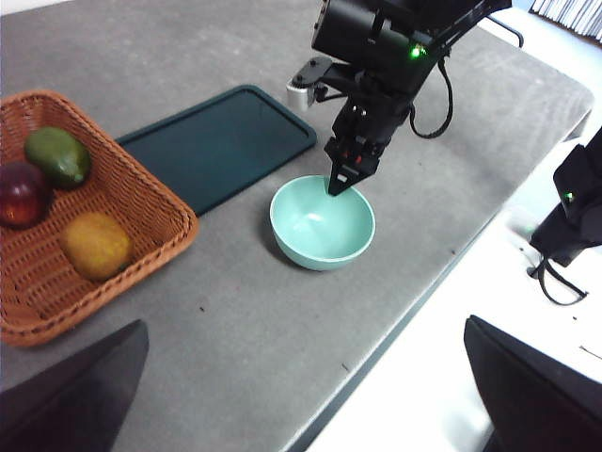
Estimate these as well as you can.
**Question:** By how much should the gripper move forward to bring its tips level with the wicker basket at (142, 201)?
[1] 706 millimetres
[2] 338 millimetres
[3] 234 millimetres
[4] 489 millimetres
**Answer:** 2

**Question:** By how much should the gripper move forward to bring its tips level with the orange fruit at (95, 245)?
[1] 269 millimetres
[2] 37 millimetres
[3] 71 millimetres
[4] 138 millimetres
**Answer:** 1

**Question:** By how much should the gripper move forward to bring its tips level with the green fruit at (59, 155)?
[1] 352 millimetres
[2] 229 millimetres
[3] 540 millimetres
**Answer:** 1

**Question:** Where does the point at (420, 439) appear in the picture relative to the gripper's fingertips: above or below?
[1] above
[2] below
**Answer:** 2

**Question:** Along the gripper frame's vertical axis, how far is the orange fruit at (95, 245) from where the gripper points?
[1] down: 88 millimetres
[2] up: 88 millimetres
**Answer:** 1

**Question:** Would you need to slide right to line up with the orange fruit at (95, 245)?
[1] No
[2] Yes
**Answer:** 1

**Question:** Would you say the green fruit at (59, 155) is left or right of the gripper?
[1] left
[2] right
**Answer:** 1

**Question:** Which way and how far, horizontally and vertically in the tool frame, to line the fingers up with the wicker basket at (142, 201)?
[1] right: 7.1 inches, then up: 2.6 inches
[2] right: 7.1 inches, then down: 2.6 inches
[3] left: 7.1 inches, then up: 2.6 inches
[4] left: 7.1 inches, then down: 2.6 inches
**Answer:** 4

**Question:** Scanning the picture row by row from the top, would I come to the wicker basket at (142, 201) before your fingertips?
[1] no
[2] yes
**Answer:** 2

